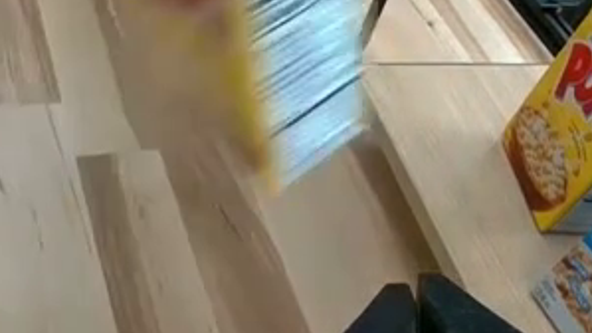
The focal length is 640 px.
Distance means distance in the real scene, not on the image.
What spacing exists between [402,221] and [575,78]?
130 millimetres

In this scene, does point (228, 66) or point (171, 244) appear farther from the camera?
point (171, 244)

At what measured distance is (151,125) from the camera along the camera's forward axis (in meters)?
0.385

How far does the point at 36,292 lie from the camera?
30.3 centimetres

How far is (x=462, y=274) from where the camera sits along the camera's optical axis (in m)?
0.315

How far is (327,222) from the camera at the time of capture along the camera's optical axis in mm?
372

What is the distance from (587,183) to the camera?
1.012 ft

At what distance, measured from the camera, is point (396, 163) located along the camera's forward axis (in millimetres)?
360

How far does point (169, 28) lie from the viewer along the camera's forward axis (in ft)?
0.692

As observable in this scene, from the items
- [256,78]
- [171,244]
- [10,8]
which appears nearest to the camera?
[256,78]

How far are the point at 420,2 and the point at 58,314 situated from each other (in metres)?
0.397

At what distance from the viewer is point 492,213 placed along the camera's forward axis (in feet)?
1.141

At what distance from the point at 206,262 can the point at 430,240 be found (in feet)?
0.384

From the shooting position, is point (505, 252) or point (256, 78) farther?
point (505, 252)

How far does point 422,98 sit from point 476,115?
0.120 ft

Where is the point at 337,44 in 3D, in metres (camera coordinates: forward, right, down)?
(0.185, 0.012, -0.035)

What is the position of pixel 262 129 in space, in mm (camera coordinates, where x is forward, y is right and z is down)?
(188, -9, -11)

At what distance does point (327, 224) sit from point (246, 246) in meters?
0.051

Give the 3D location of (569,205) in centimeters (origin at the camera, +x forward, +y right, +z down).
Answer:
(32.0, 14.2, 2.0)

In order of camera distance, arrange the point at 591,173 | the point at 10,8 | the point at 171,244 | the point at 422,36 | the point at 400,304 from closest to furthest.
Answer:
the point at 400,304 → the point at 591,173 → the point at 171,244 → the point at 10,8 → the point at 422,36

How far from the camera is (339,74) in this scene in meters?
0.193

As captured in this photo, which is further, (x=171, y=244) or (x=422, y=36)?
(x=422, y=36)

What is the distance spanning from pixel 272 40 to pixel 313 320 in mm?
195
